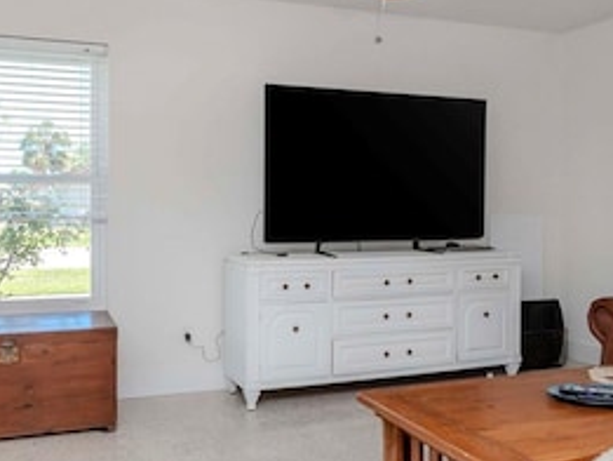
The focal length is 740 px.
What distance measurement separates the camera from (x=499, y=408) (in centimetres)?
216

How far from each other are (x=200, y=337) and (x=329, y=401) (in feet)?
2.74

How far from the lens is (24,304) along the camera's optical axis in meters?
3.98

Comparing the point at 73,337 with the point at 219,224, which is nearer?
the point at 73,337

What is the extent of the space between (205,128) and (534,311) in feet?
7.74

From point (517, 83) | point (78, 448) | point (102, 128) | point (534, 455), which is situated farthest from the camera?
point (517, 83)

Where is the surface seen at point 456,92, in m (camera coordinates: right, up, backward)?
(0.99, 0.90, -4.81)

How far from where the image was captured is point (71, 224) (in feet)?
13.3

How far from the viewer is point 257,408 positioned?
389cm

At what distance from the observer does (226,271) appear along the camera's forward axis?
423 cm

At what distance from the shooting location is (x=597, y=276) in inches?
188

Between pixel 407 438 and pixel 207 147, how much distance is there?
96.2 inches

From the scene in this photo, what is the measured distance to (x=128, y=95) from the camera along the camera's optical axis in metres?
4.10

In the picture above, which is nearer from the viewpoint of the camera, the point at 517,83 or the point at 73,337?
the point at 73,337

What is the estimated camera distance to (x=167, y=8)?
13.6 feet

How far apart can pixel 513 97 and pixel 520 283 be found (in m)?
1.30

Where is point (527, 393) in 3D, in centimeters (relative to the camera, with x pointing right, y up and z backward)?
(70, -51, -230)

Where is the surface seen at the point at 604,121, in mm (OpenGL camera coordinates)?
(1947, 712, -4705)

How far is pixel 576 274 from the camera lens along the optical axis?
4.95 meters

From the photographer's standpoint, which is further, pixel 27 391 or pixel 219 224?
pixel 219 224

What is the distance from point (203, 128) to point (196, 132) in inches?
1.9

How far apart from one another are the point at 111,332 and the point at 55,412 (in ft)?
1.39

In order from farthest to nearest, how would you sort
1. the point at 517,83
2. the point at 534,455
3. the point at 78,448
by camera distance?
1. the point at 517,83
2. the point at 78,448
3. the point at 534,455
